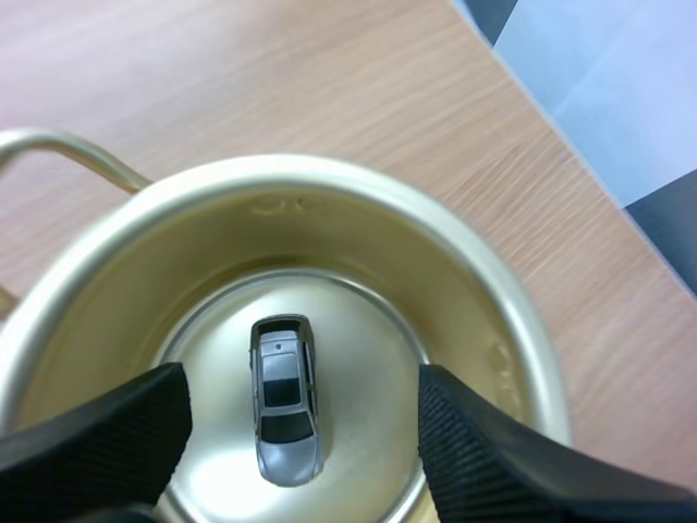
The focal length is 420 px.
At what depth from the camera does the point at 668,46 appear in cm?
18.9

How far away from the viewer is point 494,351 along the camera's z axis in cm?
13.9

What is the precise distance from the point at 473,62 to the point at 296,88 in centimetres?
10.2

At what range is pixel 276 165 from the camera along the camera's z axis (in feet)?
0.439

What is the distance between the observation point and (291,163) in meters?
0.134

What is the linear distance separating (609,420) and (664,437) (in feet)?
0.093

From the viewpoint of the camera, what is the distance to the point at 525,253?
215 millimetres

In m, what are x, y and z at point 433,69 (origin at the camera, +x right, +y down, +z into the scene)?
(0.046, -0.110, 0.236)

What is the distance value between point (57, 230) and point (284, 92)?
0.424 ft

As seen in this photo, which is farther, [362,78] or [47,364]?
[362,78]

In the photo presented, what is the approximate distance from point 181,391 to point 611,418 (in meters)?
0.194

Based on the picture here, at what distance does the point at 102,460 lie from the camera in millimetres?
78

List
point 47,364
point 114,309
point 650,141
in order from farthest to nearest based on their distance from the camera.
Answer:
1. point 650,141
2. point 114,309
3. point 47,364

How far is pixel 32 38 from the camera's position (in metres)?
0.216

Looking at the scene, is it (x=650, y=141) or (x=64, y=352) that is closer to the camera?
(x=64, y=352)

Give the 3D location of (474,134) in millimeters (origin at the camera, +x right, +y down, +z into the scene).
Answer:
(67, -71, 228)

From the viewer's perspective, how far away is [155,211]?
4.99 inches

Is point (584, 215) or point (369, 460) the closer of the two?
point (369, 460)

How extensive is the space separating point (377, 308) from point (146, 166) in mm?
132

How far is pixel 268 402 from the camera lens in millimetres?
148

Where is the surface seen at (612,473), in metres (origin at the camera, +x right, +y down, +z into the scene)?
(0.038, 0.030, 0.061)

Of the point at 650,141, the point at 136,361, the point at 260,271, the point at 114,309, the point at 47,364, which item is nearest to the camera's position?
the point at 47,364
